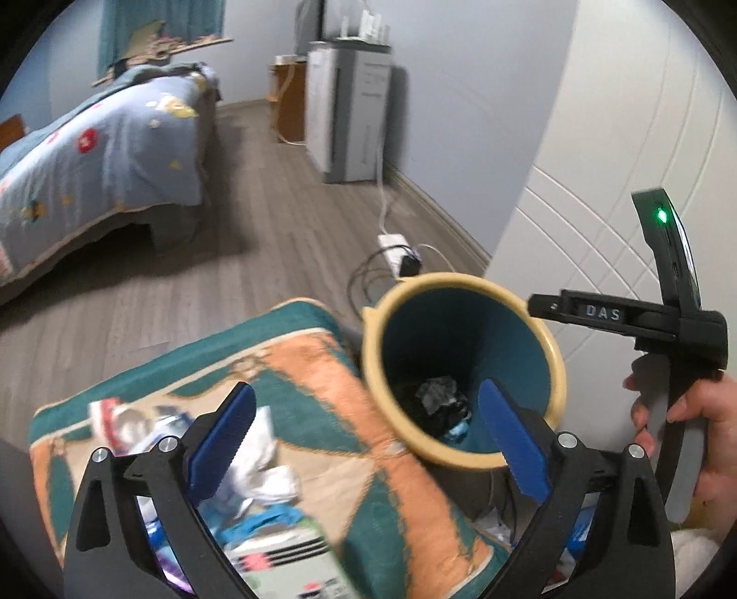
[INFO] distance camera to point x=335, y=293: 696 mm
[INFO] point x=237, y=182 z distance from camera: 1054 mm
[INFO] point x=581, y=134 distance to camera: 275 mm
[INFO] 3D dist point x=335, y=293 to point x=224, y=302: 280 mm
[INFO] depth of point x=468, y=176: 733 mm
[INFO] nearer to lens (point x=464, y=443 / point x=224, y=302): point x=464, y=443
